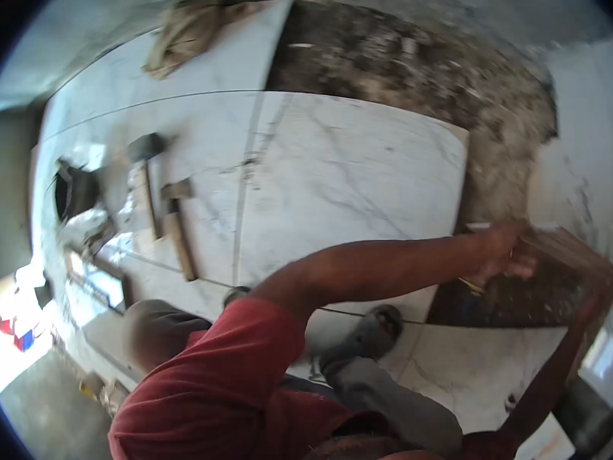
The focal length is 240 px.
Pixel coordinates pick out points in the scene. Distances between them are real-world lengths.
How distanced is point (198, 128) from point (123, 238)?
1.611ft

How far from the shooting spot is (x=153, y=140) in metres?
0.54

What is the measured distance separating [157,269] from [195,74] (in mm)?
595

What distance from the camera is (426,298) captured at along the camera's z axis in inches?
20.32

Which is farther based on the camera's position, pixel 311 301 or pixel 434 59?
pixel 434 59

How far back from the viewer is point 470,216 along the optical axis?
50.4 centimetres

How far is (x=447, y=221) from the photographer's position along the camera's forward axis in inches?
18.64

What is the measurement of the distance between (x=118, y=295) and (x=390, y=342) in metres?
0.88

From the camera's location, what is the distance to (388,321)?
51.2cm

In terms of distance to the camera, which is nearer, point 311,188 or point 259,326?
point 259,326

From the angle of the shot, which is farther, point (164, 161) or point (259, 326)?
point (164, 161)

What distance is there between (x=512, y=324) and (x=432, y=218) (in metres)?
0.52

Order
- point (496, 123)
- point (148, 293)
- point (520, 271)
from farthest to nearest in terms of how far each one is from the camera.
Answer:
point (148, 293), point (496, 123), point (520, 271)

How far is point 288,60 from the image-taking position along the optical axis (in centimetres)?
48.8

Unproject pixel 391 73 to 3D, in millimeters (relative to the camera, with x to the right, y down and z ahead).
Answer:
(200, -392, 460)

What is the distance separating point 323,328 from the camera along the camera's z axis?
0.56 meters

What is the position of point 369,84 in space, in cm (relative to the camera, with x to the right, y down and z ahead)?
(14.3, -35.4, 47.4)

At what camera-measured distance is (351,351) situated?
0.52m

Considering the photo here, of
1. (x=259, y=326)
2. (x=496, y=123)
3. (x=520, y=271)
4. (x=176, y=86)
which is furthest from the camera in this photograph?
(x=176, y=86)

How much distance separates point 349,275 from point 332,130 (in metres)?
0.36

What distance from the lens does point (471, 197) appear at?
492 mm

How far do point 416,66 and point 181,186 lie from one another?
27.07 inches

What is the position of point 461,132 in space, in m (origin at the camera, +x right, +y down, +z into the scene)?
(0.359, -0.237, 0.434)
